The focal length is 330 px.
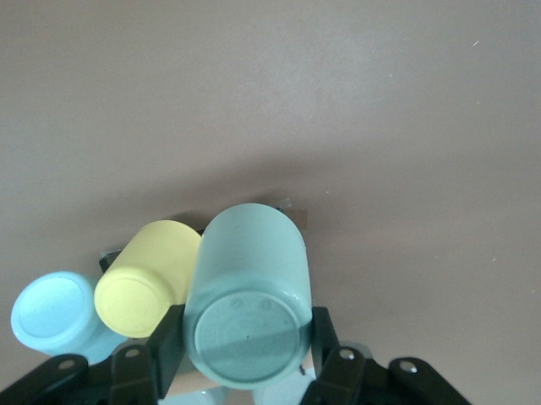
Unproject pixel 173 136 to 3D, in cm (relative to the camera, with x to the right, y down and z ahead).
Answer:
(-10.7, -7.3, 35.4)

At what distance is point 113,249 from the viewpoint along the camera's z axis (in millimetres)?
388

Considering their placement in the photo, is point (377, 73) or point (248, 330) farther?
point (377, 73)

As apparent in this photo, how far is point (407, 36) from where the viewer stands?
32.5 centimetres

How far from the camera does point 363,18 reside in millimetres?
322

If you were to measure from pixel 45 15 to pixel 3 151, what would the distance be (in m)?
0.15

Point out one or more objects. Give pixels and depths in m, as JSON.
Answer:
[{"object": "mint cup", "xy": [246, 295], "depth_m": 0.130}, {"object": "light blue cup", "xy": [53, 314], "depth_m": 0.241}, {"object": "yellow cup", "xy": [144, 288], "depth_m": 0.223}]

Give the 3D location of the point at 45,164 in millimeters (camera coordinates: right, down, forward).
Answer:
(-257, -45, 367)

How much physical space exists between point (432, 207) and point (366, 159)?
94 millimetres

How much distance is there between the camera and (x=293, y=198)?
1.204 feet

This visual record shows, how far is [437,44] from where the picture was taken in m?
0.33

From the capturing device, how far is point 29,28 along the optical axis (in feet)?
1.09

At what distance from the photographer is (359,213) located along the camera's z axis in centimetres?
36.9

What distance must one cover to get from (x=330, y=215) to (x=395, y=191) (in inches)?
2.98

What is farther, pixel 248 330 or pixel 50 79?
pixel 50 79

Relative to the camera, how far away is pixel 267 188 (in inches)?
14.38

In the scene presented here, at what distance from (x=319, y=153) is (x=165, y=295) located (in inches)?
8.49

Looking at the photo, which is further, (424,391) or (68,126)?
(68,126)
